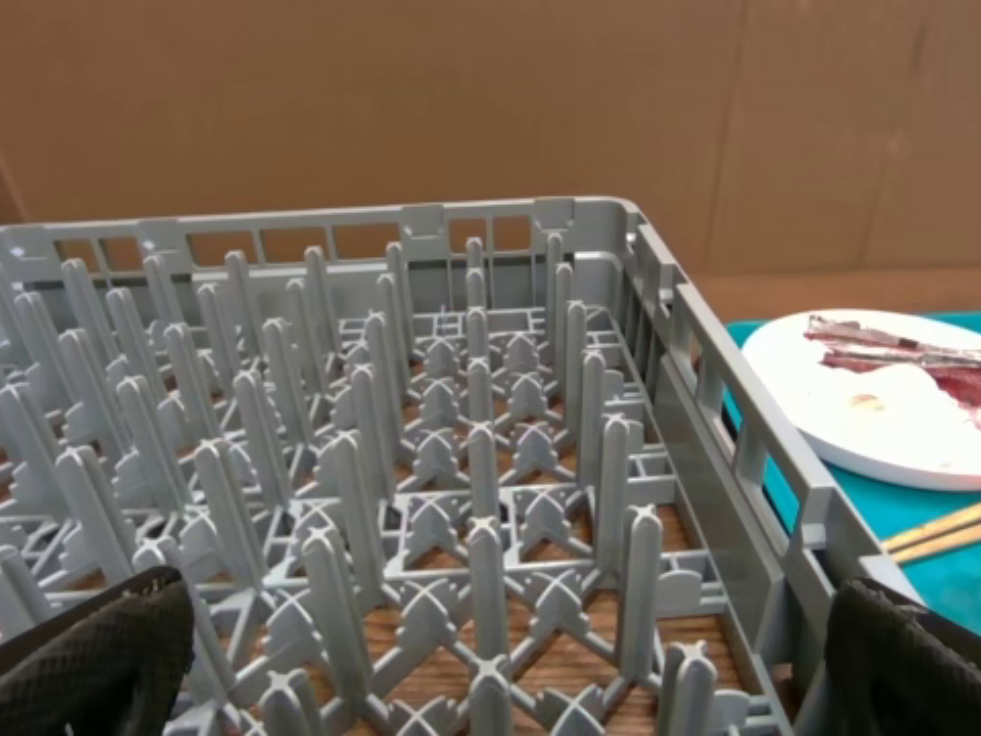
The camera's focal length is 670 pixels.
distance gripper fingertips→the white plate at [930, 463]? No need to be exact. Spell it out.
Answer:
thirty-four centimetres
how much do we shift the wrist sideways to center the fingers on the teal tray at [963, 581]
No need to be exact. Spell it out.
Answer:
twenty centimetres right
How far forward of the tool tip is the teal tray, along the tool axis? No need to be exact. Spell it out.
Answer:
fifteen centimetres
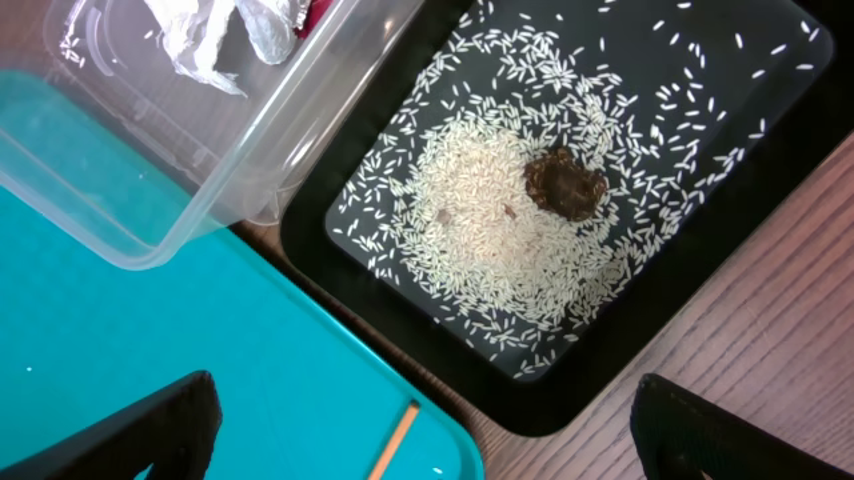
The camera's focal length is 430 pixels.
distance gripper fingertips→the black tray at [531, 407]? No need to be exact. Spell it out.
Answer:
nineteen centimetres
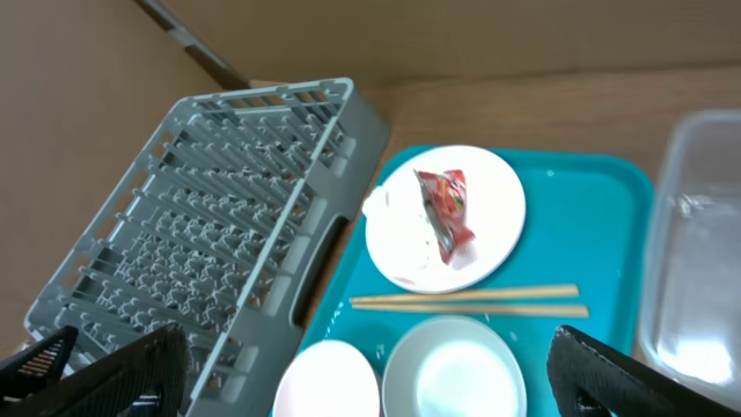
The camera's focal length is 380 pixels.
distance gripper fingertips→the teal tray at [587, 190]? No need to be exact. Spell it out.
Answer:
thirty-six centimetres
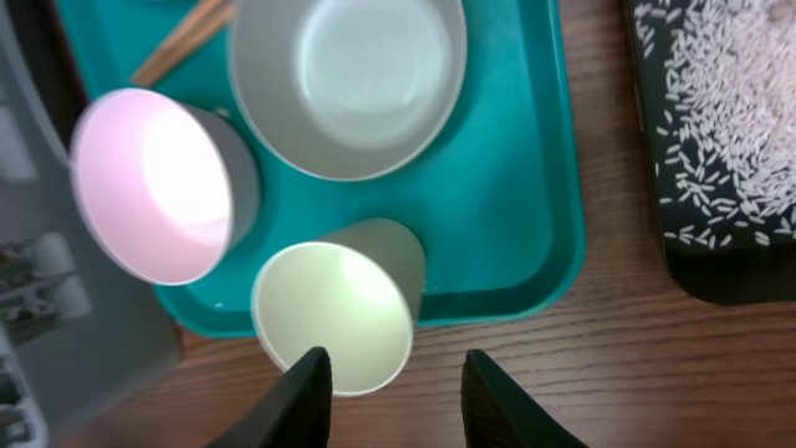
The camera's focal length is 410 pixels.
distance gripper fingertips→the black tray at [736, 274]? No need to be exact. Spell it out.
Answer:
twenty centimetres
